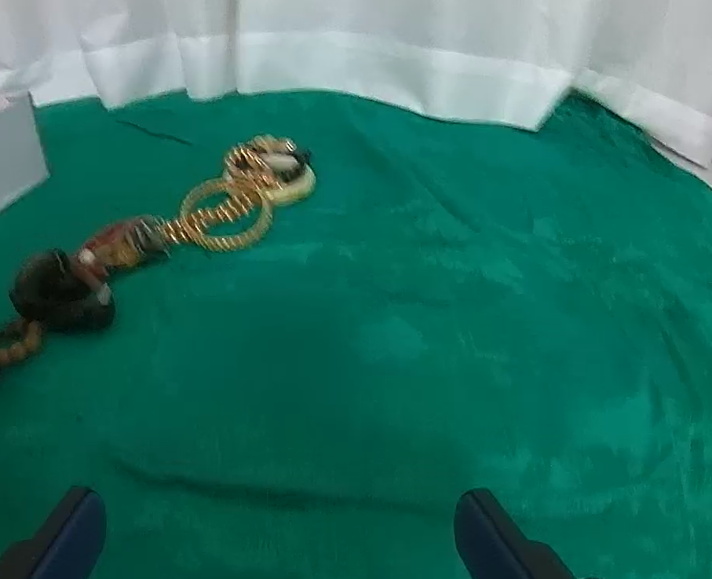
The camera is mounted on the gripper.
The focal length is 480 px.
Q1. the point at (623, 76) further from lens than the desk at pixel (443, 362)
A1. yes

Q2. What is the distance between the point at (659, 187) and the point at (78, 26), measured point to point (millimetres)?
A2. That's roughly 796 millimetres.

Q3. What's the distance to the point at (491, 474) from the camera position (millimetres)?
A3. The camera is 209 millimetres from the point at (491, 474).

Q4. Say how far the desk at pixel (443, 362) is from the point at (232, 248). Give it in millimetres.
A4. Best guess: 167 millimetres.

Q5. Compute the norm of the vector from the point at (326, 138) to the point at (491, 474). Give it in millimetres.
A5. roughly 380 millimetres

